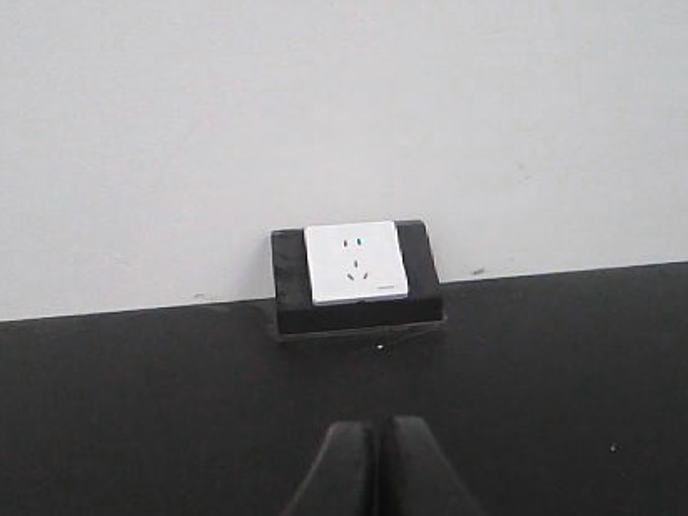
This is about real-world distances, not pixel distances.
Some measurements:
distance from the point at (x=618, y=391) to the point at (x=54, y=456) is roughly 39 centimeters
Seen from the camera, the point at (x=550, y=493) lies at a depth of 48 centimeters.
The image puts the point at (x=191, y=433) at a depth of 56 centimeters.
